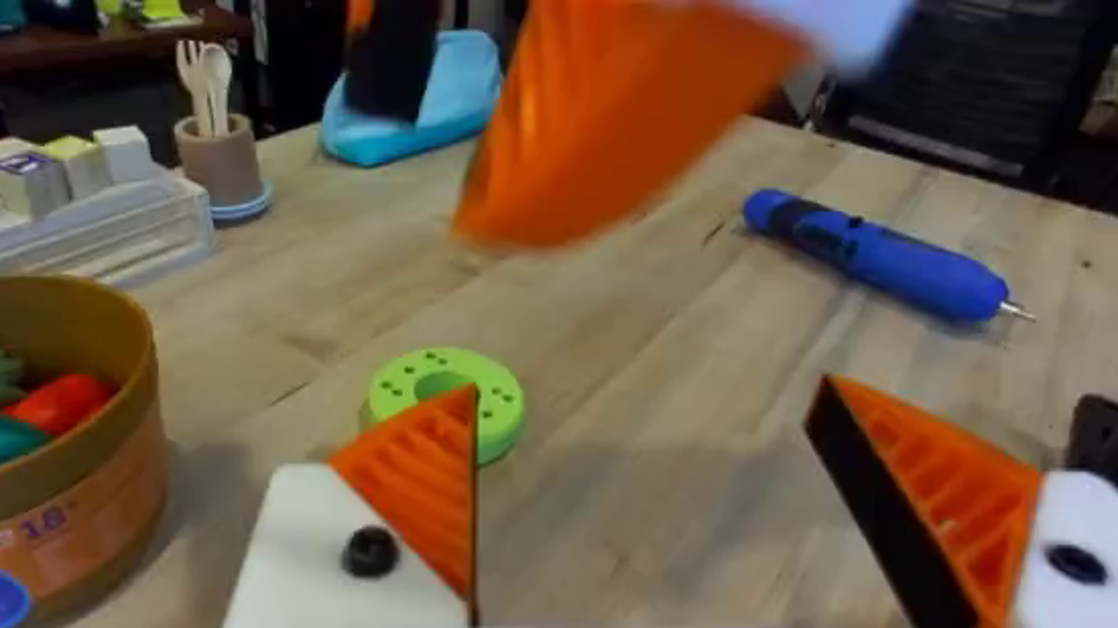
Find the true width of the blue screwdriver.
0.044 m
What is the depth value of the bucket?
0.263 m
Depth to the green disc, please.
0.412 m
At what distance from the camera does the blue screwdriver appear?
0.564 m
